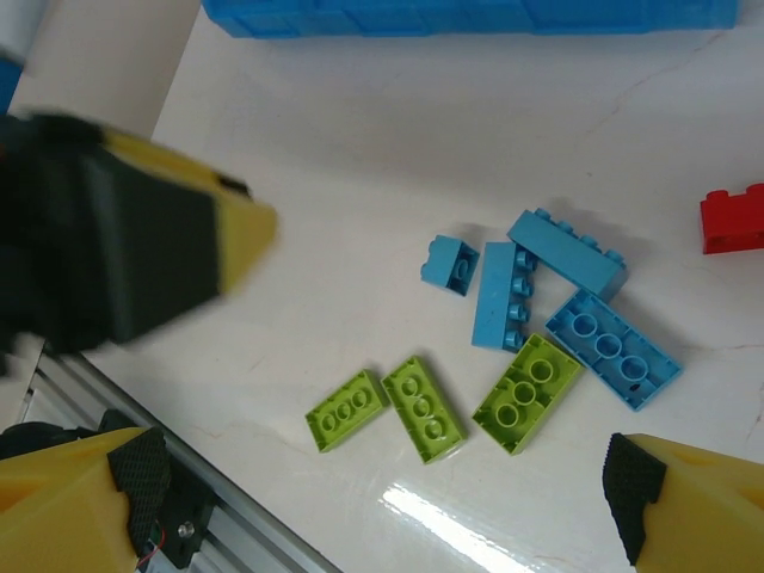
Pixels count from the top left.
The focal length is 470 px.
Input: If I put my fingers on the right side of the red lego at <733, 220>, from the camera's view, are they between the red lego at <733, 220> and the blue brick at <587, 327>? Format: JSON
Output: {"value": "no"}
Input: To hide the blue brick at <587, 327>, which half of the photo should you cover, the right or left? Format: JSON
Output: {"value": "right"}
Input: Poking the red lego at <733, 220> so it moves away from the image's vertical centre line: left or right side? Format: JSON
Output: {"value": "left"}
